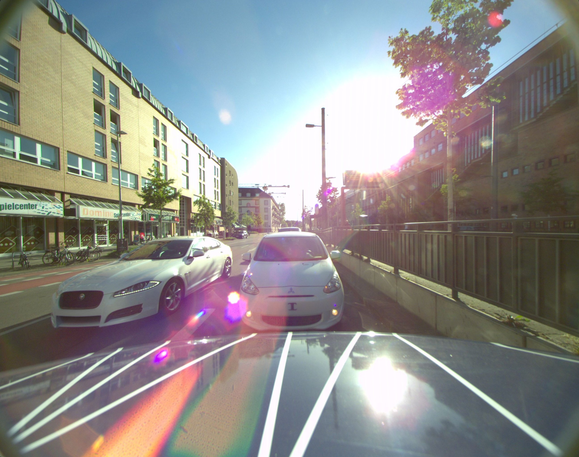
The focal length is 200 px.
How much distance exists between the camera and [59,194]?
1541 cm

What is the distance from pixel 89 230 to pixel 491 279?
85.2ft

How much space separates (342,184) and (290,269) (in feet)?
20.5

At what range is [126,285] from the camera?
3423 mm

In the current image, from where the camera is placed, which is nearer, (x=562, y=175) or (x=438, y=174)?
(x=562, y=175)

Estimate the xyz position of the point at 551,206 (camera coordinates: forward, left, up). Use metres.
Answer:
(18.52, -23.73, 2.21)

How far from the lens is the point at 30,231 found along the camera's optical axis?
14316mm

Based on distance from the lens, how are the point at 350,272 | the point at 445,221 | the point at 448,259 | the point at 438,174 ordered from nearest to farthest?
1. the point at 448,259
2. the point at 350,272
3. the point at 445,221
4. the point at 438,174

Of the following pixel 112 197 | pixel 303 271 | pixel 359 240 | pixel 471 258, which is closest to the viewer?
pixel 471 258

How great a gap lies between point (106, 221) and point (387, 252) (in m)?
25.8

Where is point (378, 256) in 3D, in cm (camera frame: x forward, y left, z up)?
(458, -199, -58)

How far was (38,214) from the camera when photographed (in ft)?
44.5

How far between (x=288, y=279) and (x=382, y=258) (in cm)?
239

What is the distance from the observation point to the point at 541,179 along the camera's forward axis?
18.7 metres

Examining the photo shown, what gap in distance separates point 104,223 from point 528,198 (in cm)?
4188

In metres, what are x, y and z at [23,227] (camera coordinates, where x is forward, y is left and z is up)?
(13.85, 18.20, 0.19)

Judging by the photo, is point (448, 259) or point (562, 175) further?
point (562, 175)

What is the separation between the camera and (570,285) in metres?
1.43

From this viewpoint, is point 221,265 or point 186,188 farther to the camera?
point 186,188

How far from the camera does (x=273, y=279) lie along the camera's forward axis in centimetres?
317

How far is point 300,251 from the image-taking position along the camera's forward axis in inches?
181

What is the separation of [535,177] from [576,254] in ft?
71.3

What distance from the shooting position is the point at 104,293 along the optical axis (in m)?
3.21
